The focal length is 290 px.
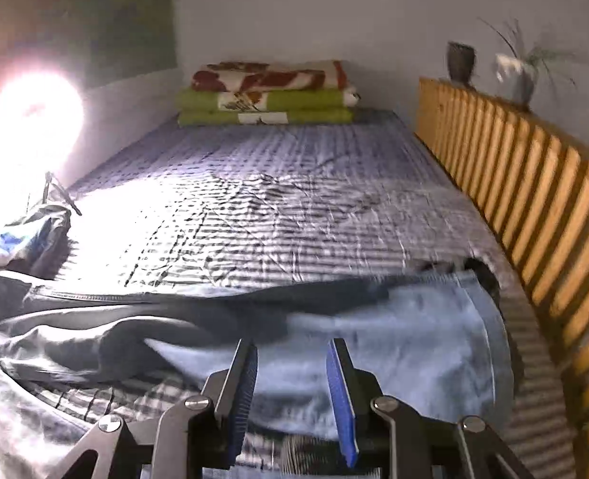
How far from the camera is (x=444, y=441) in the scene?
59 mm

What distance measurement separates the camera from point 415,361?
25.5 centimetres

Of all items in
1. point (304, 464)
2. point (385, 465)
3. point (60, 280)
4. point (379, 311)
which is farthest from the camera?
point (60, 280)

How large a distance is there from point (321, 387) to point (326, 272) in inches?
8.14

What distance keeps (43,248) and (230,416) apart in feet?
2.119

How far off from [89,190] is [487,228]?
119.3cm

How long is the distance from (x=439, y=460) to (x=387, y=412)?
0.073ft

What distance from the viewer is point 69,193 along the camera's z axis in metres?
0.869

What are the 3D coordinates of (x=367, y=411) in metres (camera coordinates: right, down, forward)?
(0.021, 0.048, 0.072)

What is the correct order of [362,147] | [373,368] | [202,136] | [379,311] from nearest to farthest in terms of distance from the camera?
[373,368] → [379,311] → [362,147] → [202,136]

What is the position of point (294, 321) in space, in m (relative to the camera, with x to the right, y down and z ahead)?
(0.000, 0.099, 0.348)

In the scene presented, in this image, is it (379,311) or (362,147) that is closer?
(379,311)

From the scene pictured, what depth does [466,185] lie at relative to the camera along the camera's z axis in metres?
0.718

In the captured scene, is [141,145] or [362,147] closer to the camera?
[362,147]

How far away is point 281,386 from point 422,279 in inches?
8.36

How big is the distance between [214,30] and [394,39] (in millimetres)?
1029

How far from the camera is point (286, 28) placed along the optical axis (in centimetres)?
136.6

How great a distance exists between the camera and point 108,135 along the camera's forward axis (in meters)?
1.098

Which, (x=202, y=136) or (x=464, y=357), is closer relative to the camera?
(x=464, y=357)

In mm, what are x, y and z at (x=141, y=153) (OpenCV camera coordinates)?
(-668, -400, 1140)

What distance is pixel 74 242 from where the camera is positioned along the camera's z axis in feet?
1.906

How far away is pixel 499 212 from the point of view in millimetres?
539

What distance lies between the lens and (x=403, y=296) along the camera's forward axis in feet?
1.100
